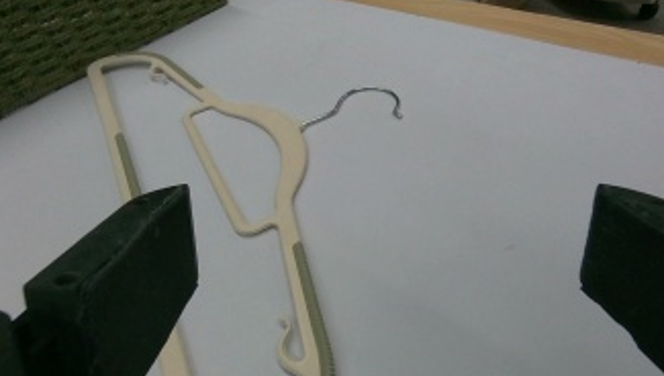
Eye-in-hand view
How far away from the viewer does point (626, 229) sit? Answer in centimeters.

8.2

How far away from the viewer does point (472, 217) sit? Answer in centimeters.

25.0

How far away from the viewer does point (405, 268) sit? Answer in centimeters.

23.2

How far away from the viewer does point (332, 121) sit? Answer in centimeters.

33.1

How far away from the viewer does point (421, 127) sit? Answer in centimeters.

31.2

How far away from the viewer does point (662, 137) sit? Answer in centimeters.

27.4

